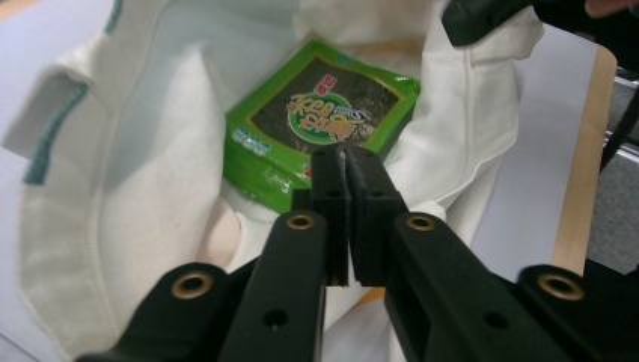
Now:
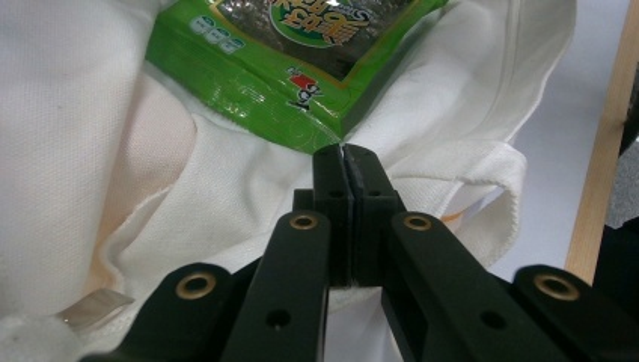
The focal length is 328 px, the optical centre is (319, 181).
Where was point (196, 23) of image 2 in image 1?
[236, 134]
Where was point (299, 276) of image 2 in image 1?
on the gripper
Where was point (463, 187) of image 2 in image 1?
hidden
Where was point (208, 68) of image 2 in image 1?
[245, 166]
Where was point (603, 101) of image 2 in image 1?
[572, 164]
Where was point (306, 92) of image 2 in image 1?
hidden
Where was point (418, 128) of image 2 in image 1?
hidden
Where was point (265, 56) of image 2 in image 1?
[286, 155]
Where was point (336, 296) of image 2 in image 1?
[338, 340]
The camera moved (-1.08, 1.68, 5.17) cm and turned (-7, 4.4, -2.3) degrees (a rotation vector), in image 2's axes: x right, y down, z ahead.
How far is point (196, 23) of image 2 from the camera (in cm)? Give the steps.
In image 1: (236, 134)
Lens distortion: small
With the camera's turn undone = (236, 134) rotated by (7, -4.4, 2.3) degrees = (209, 87)
Shift in y = 87 - 23 = 64 px
Pixels from centre = 87 - 181 = -94 px
Depth = (focal length * move down - pixels from centre * move ahead) / shift = (328 * 1.68 - (-94) * 5.17) / 64 = (551.04 - (-485.98)) / 64 = 1037.02 / 64 = 16.2 cm
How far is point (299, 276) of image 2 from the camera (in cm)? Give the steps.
In image 1: it moves with the camera, so can't triangulate
Estimated depth: about 6.0 cm
